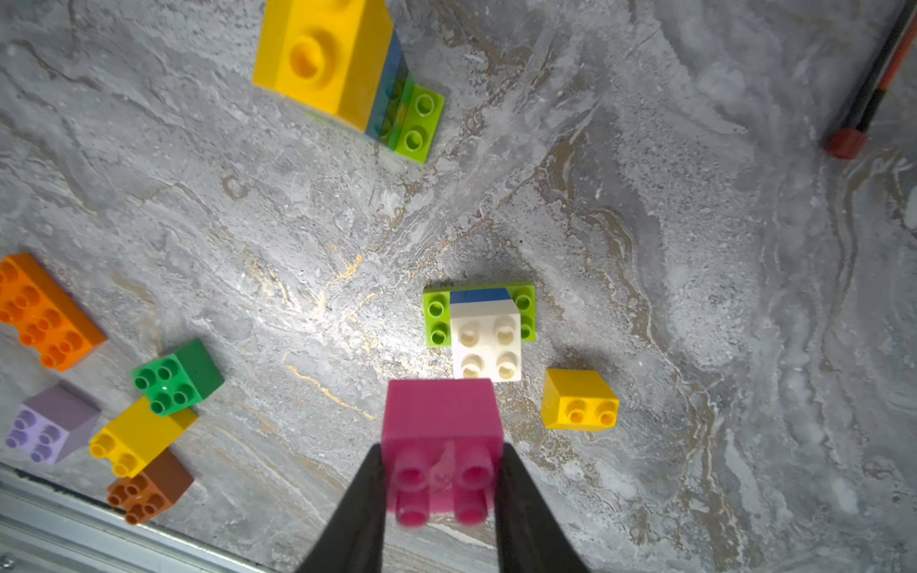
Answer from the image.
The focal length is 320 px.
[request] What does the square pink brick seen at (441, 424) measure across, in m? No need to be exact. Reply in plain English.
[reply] The breadth of the square pink brick seen at (441, 424) is about 0.03 metres.
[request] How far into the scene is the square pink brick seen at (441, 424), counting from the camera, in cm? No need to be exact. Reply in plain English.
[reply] The camera sees the square pink brick seen at (441, 424) at a depth of 8 centimetres.
